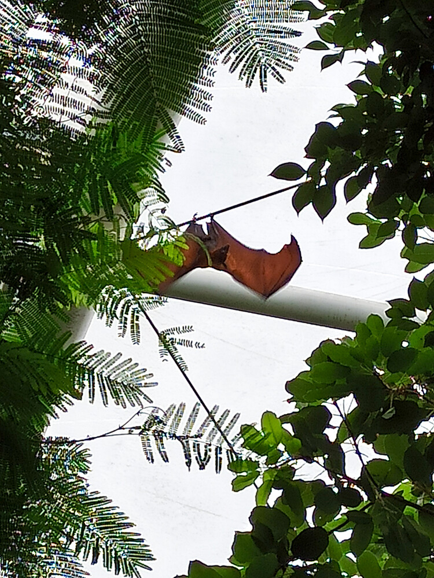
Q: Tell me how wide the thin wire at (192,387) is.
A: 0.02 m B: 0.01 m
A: B: 0.01 m
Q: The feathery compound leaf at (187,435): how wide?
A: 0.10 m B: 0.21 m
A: B: 0.21 m
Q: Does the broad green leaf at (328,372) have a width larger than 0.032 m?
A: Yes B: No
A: A: Yes
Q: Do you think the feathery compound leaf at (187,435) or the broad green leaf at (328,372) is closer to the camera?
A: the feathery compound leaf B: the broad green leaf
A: B: the broad green leaf
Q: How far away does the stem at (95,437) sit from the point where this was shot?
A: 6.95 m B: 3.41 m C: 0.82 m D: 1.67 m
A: B: 3.41 m
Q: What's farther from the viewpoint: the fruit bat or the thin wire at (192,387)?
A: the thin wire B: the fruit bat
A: B: the fruit bat
